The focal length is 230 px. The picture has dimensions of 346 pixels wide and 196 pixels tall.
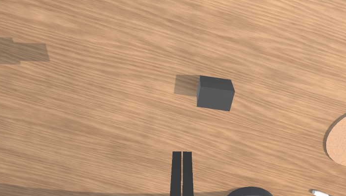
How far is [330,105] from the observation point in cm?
30.8

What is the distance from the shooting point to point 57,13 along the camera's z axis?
0.942ft

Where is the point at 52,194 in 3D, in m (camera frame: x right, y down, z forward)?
(-0.221, 0.178, 0.435)

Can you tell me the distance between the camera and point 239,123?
33.3 centimetres

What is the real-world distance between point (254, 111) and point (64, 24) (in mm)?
271

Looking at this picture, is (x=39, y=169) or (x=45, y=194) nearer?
(x=39, y=169)

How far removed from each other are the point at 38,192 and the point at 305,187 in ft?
1.536

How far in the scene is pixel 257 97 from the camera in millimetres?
312

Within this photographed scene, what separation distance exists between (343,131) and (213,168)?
0.193 meters

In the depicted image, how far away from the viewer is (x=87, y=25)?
0.290 metres

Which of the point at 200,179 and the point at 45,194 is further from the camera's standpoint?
the point at 45,194

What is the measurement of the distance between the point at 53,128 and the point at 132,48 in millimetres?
184

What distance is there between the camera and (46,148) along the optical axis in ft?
1.265

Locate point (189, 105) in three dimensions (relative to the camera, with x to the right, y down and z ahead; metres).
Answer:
(0.024, 0.011, 0.327)

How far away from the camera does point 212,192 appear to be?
0.399 meters

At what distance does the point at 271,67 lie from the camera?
29.3cm

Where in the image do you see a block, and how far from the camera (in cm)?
(215,93), 27.5 cm
